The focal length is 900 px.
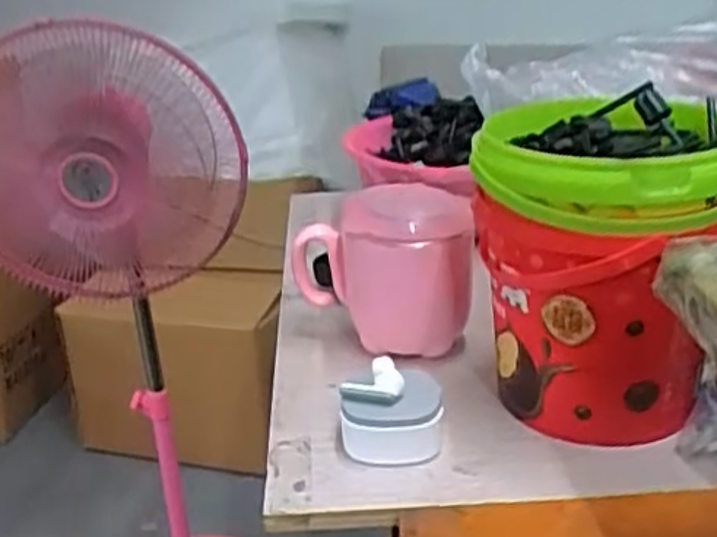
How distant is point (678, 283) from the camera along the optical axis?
13.51 inches

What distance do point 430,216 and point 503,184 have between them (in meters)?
0.078

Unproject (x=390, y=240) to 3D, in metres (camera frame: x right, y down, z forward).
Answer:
(0.019, -0.017, 0.525)

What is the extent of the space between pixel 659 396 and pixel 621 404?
0.75 inches

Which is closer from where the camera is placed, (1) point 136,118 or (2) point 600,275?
(2) point 600,275

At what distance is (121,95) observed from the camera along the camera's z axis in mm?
1018

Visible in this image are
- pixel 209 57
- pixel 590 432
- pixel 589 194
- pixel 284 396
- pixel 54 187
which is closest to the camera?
pixel 589 194

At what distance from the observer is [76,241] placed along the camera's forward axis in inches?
40.49

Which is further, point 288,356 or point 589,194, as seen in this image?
point 288,356

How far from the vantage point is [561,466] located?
1.493ft

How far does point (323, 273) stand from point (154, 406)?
0.642 meters

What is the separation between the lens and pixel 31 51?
3.288 ft

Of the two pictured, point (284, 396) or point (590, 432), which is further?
point (284, 396)

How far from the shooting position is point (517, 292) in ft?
1.504

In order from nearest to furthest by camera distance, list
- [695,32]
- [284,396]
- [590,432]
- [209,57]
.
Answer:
[590,432]
[284,396]
[695,32]
[209,57]

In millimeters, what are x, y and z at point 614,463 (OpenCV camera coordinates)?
(128, 98, 456)

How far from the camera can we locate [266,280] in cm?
160.8

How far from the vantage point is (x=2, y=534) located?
5.438ft

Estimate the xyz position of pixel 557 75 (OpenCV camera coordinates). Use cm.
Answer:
(12.4, -12.1, 56.6)

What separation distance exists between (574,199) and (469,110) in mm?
338

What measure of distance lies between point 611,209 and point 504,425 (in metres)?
0.142

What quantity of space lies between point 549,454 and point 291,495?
13.4 cm

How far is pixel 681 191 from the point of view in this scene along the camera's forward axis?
0.404m
